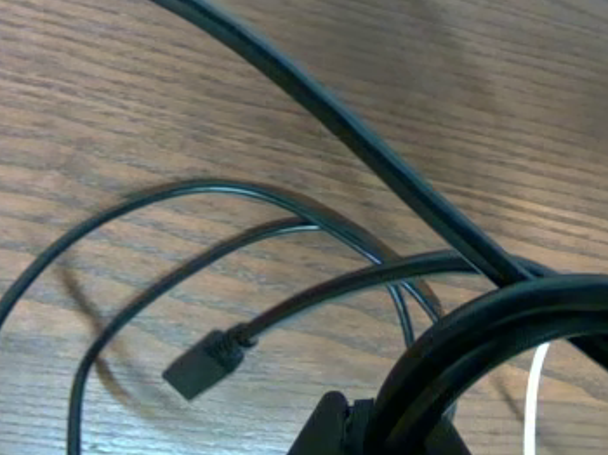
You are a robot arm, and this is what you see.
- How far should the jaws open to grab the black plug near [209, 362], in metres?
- 0.018 m.
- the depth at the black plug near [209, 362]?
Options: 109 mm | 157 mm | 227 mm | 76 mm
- 227 mm
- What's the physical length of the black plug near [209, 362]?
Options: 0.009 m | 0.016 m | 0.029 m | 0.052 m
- 0.029 m
